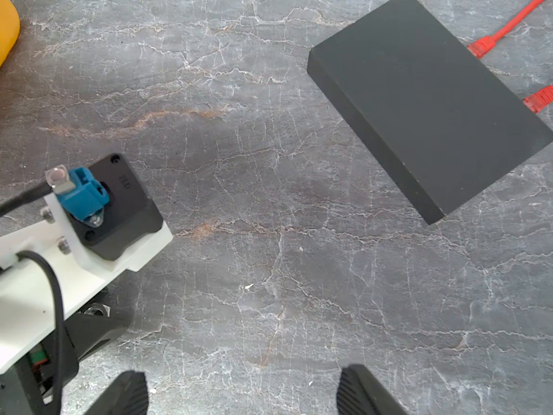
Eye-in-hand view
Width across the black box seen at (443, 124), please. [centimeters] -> 10.5 cm
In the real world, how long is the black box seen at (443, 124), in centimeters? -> 15.8 cm
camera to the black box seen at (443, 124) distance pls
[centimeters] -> 23.5 cm
